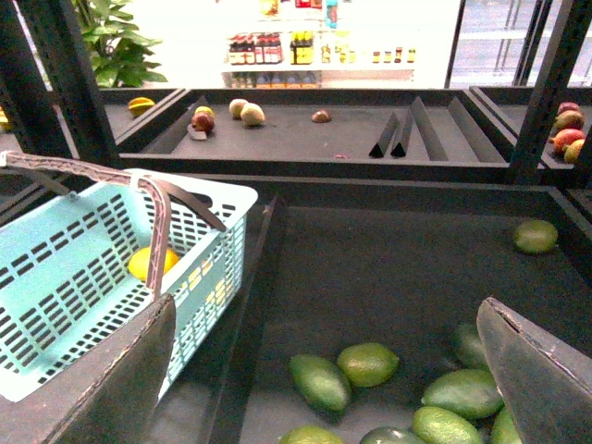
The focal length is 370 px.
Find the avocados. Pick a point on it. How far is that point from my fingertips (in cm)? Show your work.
Where the fingertips would meet: at (325, 309), depth ~ 10.0 cm
Avocados: at (367, 363), depth ~ 50.6 cm
Forward = object depth - fingertip depth = 50.6 - 10.0 = 40.6 cm
Right of the fingertips ~ 9.1 cm
Down from the fingertips ~ 16.7 cm
Distance = sqrt(forward**2 + right**2 + down**2) = sqrt(40.6**2 + 9.1**2 + 16.7**2) = 44.8 cm
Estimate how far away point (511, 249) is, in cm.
77.3
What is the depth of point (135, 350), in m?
0.078
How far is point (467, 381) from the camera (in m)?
0.465
